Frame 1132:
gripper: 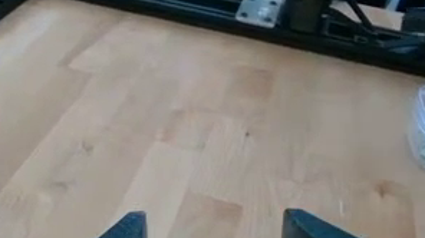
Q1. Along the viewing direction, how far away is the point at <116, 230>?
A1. Maybe 0.092 meters.

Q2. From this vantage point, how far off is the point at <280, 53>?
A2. Approximately 0.618 meters.

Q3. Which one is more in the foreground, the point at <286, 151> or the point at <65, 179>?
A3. The point at <65, 179> is the nearer one.

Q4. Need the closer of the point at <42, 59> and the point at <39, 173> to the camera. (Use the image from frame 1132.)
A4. Looks like the point at <39, 173>.

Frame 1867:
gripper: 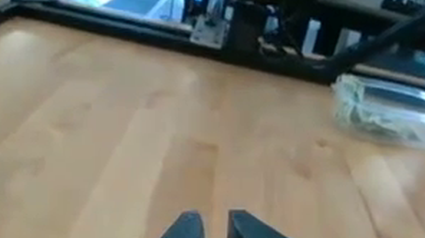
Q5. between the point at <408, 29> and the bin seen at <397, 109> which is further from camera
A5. The more distant is the point at <408, 29>.

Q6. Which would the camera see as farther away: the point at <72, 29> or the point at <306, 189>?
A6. I'd go with the point at <72, 29>.

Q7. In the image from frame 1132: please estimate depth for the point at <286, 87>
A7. Roughly 0.554 meters.

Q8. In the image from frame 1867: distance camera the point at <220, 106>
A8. 0.596 meters or so.

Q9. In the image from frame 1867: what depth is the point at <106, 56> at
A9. 0.677 meters, roughly.

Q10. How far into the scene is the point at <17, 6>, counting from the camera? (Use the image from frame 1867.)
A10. The depth is 0.751 meters.

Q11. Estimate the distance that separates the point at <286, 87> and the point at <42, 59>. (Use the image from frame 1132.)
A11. Close to 0.288 meters.

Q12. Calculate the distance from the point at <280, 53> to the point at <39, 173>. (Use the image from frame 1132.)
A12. I get 0.352 meters.

